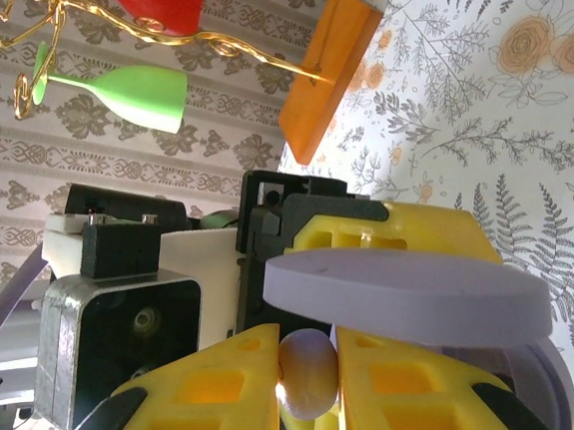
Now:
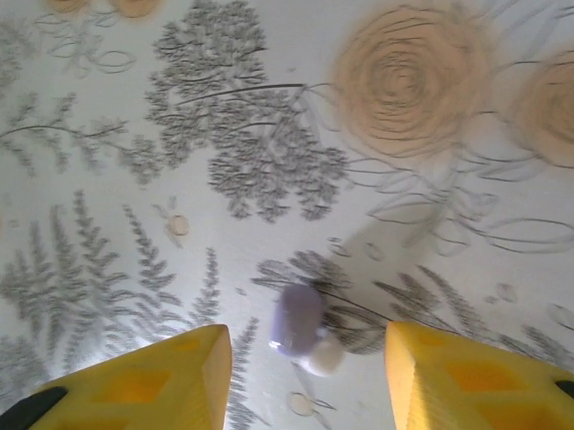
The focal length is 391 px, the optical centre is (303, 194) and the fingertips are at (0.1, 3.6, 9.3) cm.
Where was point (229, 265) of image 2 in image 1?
out of view
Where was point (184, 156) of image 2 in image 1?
out of view
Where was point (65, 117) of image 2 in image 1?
[501, 131]
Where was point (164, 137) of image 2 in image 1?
out of view
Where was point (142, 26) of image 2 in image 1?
out of view
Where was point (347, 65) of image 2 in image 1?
out of view
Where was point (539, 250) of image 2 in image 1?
out of view
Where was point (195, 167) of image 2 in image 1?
out of view
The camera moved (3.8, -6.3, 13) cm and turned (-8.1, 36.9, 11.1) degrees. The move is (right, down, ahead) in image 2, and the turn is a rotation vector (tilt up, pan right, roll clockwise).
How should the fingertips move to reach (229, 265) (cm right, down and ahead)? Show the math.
Same point in image 1: out of view, so can't triangulate
Depth ≈ 13.3 cm
Right of the camera = (x - centre x) * depth / focal length = (229 - 303) * 13.3 / 391 = -2.5 cm
Down from the camera = (y - centre y) * depth / focal length = (265 - 194) * 13.3 / 391 = 2.4 cm
From the fingertips = (right, down, depth) - fingertips = (-2.5, 2.4, 13.3) - (0.1, 3.6, 9.3) = (-2.6, -1.2, 4.0) cm
Between the fingers? no
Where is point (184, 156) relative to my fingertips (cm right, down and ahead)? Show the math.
Same point in image 1: out of view, so can't triangulate
Depth ≈ 13.8 cm
Right of the camera = (x - centre x) * depth / focal length = (184 - 303) * 13.8 / 391 = -4.2 cm
Down from the camera = (y - centre y) * depth / focal length = (156 - 194) * 13.8 / 391 = -1.3 cm
From the fingertips = (right, down, depth) - fingertips = (-4.2, -1.3, 13.8) - (0.1, 3.6, 9.3) = (-4.3, -4.9, 4.5) cm
Between the fingers? no
